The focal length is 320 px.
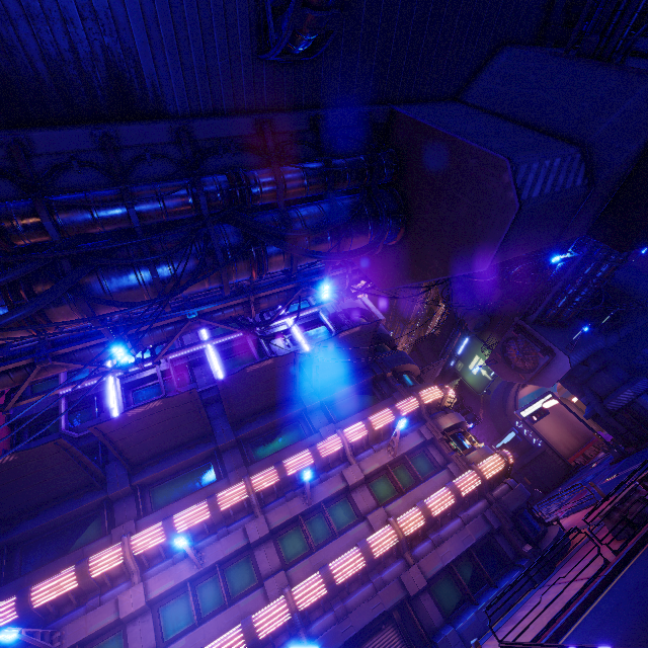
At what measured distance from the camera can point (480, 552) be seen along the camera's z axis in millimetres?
14906

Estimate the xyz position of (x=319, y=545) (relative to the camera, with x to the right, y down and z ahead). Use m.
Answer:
(-0.20, 9.90, 14.50)

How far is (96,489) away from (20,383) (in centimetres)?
627

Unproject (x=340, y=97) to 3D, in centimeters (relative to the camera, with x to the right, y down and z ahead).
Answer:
(46, -624, 894)

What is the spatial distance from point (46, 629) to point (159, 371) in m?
11.0

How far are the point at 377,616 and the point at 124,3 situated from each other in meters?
19.4

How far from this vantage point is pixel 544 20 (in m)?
10.4

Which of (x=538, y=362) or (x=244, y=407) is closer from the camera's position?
(x=244, y=407)

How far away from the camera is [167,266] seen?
25.0 ft

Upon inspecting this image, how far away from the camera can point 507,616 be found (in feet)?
41.2

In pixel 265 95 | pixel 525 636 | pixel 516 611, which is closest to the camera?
pixel 265 95

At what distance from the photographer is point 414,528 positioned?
1442cm

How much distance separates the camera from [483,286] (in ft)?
137

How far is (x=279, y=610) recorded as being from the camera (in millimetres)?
12117

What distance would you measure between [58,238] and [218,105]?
15.2ft

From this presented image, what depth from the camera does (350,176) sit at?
9289 millimetres

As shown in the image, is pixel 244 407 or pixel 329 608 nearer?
pixel 329 608

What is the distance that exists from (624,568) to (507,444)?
113 ft

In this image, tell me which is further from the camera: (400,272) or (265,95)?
(400,272)

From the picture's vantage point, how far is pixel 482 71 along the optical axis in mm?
10430

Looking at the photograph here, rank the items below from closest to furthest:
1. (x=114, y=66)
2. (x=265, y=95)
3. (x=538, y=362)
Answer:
(x=114, y=66) < (x=265, y=95) < (x=538, y=362)

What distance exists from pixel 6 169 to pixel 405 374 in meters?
20.5

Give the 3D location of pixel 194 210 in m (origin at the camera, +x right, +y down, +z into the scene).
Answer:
(-3.11, -2.74, 7.79)
